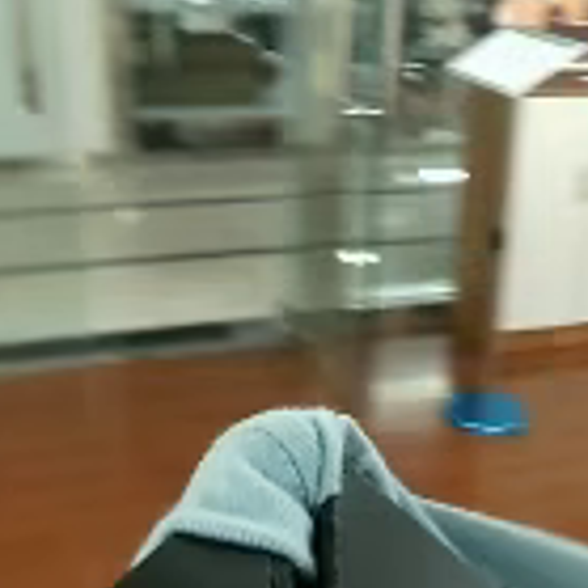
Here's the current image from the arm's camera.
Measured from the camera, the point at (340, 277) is two hundred sixteen centimetres away.
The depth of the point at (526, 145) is two hundred eight centimetres.
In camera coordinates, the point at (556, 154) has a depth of two hundred twelve centimetres.
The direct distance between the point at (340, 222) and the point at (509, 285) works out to thirty-nine centimetres.
